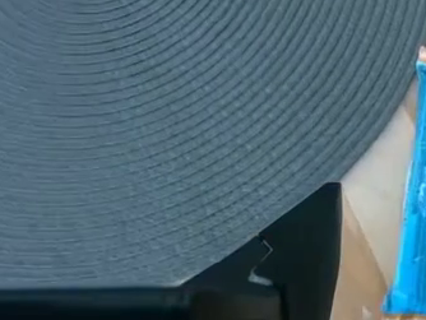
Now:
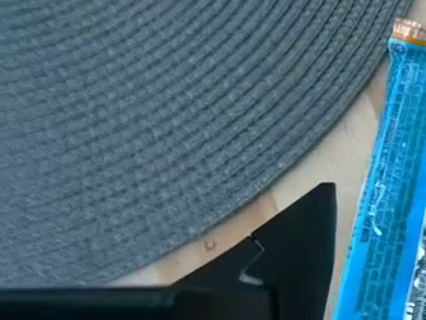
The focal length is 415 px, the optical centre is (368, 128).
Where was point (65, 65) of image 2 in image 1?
[174, 101]
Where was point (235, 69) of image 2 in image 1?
[302, 94]
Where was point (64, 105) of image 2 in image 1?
[178, 131]
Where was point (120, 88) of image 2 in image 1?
[217, 115]
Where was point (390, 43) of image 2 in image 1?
[418, 66]
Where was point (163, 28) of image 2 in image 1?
[243, 67]
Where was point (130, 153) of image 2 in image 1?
[231, 164]
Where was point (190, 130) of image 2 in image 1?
[274, 143]
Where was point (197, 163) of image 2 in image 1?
[283, 167]
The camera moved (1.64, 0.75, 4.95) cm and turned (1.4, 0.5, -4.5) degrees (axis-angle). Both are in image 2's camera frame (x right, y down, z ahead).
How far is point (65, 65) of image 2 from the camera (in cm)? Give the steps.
Same point in image 1: (174, 101)
Lens distortion: small
Corrected for the turn = (174, 101) rotated by (-1.4, -0.5, 4.5) degrees = (172, 96)
Parallax in x = 172 − 65 = 107 px
Pixels from centre = 172 − 368 = -196 px
Depth = (focal length × move right − pixels from centre × move ahead) ÷ parallax = (415 × 1.64 − (-196) × 4.95) ÷ 107 = (680.6 − (-970.2)) ÷ 107 = 1650.8 ÷ 107 = 15.4 cm
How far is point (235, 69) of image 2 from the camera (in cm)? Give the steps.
Same point in image 1: (302, 94)
Lens distortion: small
Corrected for the turn = (302, 94) rotated by (-1.4, -0.5, 4.5) degrees = (301, 99)
Parallax in x = 301 − 235 = 66 px
Pixels from centre = 301 − 368 = -67 px
Depth = (focal length × move right − pixels from centre × move ahead) ÷ parallax = (415 × 1.64 − (-67) × 4.95) ÷ 66 = (680.6 − (-331.65)) ÷ 66 = 1012.25 ÷ 66 = 15.3 cm
